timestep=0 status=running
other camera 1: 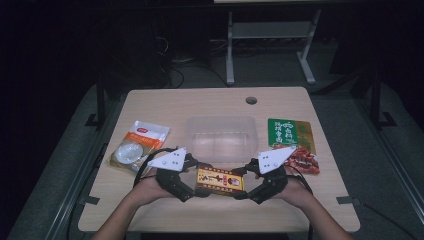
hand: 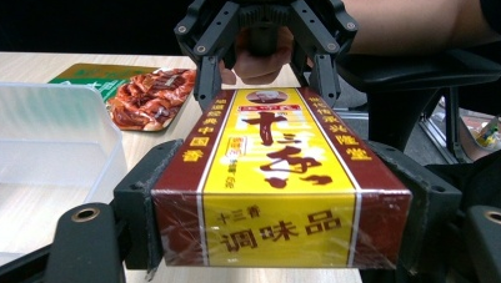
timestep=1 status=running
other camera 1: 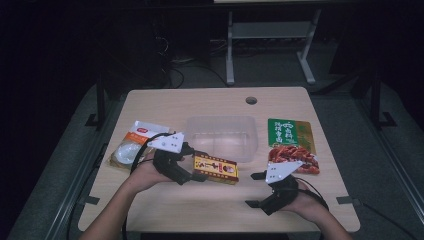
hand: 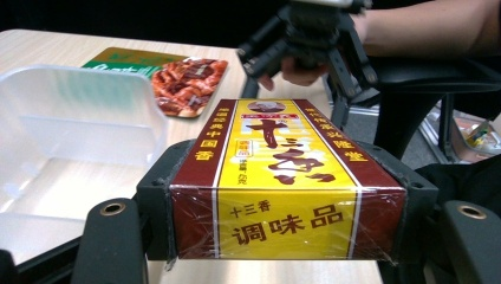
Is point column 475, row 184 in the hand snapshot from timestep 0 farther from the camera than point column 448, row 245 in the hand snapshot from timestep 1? Yes.
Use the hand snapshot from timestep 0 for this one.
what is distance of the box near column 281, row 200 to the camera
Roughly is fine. 7 cm.
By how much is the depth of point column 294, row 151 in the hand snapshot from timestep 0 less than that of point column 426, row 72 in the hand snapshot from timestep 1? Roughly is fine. 30 cm.
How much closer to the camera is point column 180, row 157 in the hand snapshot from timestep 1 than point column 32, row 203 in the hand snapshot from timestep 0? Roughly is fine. 17 cm.
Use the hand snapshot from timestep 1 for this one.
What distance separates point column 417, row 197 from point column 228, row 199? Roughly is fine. 5 cm.
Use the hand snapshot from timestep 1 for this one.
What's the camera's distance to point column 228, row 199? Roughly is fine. 7 cm.
